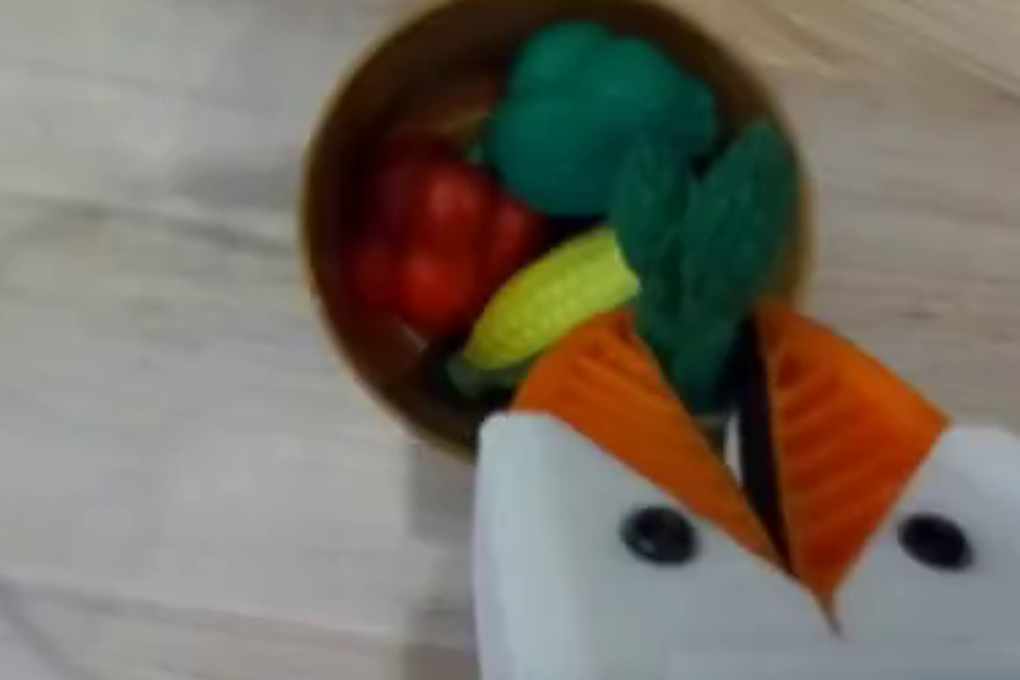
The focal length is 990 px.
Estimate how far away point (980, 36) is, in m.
0.372
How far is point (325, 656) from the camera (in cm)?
35.2
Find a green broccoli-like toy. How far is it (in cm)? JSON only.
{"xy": [599, 93], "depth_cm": 25.6}
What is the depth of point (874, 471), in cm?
13.1
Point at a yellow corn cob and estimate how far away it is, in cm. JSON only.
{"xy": [575, 284], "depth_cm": 27.8}
